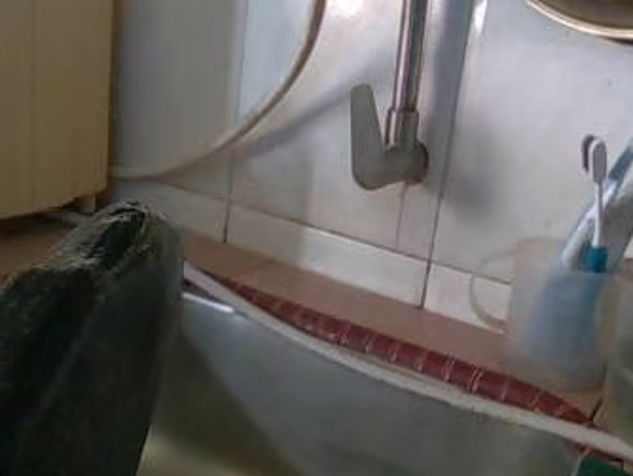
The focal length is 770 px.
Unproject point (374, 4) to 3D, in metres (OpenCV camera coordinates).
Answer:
(0.044, -0.175, 0.560)

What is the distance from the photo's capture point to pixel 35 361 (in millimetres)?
66

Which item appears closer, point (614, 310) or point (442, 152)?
point (614, 310)

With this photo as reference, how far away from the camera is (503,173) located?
1.747 ft

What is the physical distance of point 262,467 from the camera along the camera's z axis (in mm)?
581

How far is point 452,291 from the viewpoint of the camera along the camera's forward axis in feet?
1.878

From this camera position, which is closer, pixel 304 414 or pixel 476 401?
pixel 476 401

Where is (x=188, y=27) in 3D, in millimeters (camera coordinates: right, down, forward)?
(-109, -182, 656)

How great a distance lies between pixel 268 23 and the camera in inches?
24.16

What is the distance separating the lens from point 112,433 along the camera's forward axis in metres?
0.079

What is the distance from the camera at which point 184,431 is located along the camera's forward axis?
1.998 ft

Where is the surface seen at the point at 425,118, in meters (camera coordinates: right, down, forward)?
(0.081, -0.089, 0.555)

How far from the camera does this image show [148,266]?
0.088 m

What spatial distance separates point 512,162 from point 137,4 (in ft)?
1.210

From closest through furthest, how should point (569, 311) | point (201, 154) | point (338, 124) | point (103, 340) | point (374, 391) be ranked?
point (103, 340) → point (569, 311) → point (374, 391) → point (338, 124) → point (201, 154)

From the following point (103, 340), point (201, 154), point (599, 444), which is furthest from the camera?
point (201, 154)

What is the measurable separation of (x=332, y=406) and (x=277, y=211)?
184mm

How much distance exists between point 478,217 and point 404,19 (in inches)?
5.94

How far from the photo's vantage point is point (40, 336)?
6.8 cm

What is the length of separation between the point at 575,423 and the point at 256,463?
0.828ft

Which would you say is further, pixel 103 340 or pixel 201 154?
pixel 201 154

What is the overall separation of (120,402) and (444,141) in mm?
493

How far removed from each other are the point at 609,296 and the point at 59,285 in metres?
0.405
